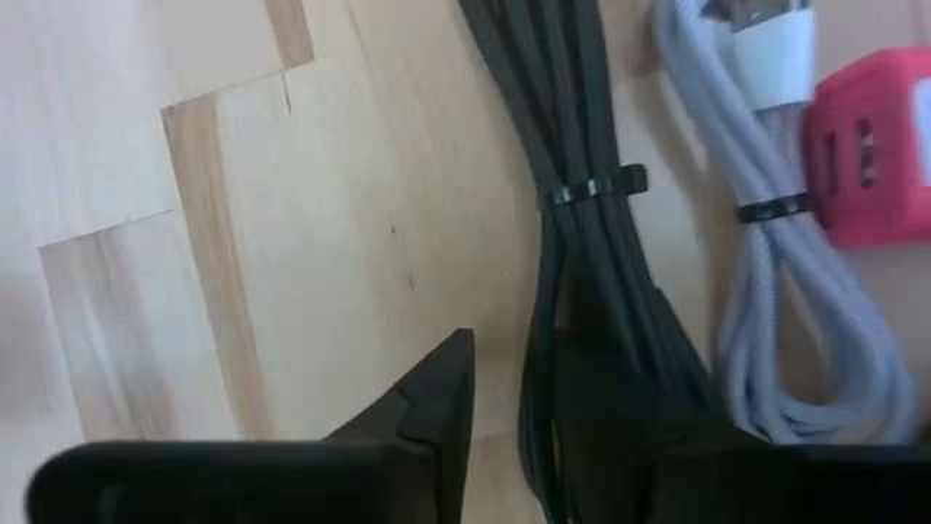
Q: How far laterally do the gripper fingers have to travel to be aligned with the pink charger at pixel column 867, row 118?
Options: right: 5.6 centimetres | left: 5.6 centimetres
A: right: 5.6 centimetres
